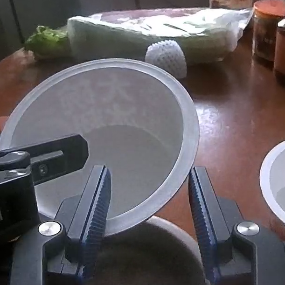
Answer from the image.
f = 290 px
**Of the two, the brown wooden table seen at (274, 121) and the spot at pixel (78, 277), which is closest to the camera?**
spot at pixel (78, 277)

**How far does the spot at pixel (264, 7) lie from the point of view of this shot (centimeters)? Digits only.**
40.4

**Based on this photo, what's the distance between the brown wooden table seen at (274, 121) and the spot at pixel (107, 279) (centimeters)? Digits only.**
26.8

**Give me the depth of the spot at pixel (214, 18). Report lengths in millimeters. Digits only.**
411

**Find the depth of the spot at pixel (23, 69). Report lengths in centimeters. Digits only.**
55.1

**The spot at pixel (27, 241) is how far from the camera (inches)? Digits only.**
3.0

